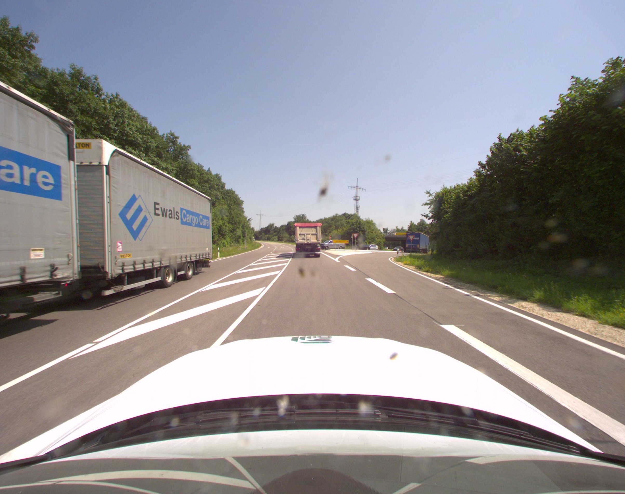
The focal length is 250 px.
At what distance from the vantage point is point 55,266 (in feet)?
15.0

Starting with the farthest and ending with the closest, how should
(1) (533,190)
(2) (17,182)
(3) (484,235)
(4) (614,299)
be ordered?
(3) (484,235)
(1) (533,190)
(4) (614,299)
(2) (17,182)

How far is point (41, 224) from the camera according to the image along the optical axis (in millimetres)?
4305

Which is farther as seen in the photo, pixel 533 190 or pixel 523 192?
pixel 523 192

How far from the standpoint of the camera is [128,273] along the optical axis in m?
7.75

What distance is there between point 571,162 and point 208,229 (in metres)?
15.5

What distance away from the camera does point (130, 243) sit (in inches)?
264

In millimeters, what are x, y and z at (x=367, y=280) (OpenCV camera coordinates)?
(2171, 1300, 10093)

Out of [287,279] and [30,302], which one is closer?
[30,302]

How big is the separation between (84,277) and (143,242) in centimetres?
218

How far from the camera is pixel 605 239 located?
29.8 ft

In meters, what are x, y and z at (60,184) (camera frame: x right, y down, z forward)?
(-4.76, -1.16, 4.65)

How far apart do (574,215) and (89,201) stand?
15.4 metres

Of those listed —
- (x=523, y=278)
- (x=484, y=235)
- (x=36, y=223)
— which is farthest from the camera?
(x=484, y=235)

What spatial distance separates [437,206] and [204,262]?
22.4m

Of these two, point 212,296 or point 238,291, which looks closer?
point 212,296

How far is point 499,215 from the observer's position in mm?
14761

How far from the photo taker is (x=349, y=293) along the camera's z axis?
295 inches

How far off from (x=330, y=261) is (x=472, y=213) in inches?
425

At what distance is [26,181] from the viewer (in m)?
4.03

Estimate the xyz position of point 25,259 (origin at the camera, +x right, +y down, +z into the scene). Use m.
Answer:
(-4.67, 0.19, 4.02)

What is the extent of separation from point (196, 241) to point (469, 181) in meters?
20.1

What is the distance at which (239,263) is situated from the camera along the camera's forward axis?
19017 millimetres
